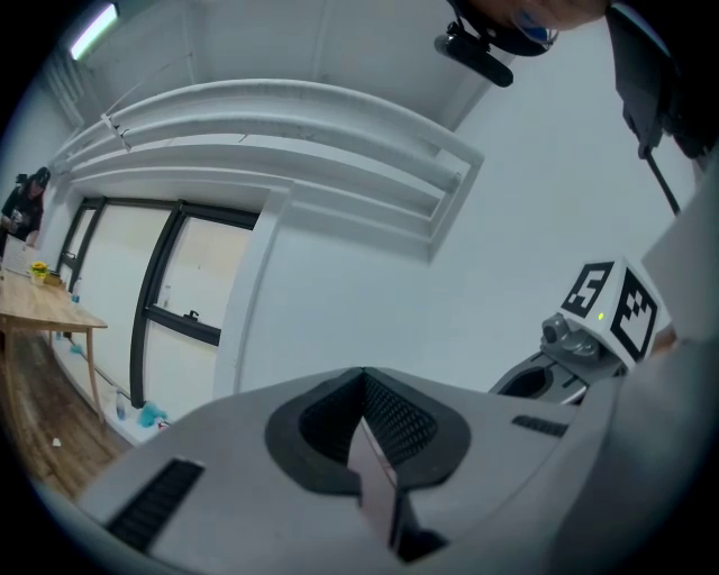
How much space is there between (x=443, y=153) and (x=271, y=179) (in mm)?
1249

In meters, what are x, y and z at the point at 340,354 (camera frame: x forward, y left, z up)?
(0.775, 0.088, -0.326)

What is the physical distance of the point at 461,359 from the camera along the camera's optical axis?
0.627m

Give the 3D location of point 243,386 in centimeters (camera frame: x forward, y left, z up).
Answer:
(62.2, 53.5, -46.5)

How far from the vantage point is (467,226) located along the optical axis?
0.741 m

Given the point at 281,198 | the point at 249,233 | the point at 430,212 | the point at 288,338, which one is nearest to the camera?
the point at 288,338

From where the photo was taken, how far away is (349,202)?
98.4cm

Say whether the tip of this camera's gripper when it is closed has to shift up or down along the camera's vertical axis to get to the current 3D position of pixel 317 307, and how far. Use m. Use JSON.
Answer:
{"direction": "down", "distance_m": 0.047}

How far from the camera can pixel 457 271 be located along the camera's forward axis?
2.543ft

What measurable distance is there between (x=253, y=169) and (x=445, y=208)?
127.6 cm

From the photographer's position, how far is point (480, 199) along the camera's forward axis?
0.670 metres

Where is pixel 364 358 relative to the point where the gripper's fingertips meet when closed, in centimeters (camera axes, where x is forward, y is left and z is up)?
(68.7, -1.7, -30.5)

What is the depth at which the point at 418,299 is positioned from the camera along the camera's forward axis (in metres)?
0.951

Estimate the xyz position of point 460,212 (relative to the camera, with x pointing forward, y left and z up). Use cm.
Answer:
(81.2, -55.5, 40.8)

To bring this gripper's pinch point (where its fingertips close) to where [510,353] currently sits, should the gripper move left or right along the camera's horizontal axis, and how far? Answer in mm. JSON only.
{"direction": "right", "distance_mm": 488}

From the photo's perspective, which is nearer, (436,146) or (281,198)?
(281,198)

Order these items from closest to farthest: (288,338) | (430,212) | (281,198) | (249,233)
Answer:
(288,338)
(281,198)
(249,233)
(430,212)

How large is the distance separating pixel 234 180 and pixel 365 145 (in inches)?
31.07

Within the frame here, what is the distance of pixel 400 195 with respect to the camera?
108.2 centimetres

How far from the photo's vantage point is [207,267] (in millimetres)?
901

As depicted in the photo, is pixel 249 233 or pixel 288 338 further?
pixel 249 233

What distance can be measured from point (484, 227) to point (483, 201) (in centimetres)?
14.2

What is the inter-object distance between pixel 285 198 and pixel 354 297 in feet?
2.201

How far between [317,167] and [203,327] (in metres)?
1.224

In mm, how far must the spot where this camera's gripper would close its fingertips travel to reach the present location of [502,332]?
622

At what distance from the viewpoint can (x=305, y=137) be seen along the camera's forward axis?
0.696 m

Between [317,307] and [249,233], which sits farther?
[249,233]
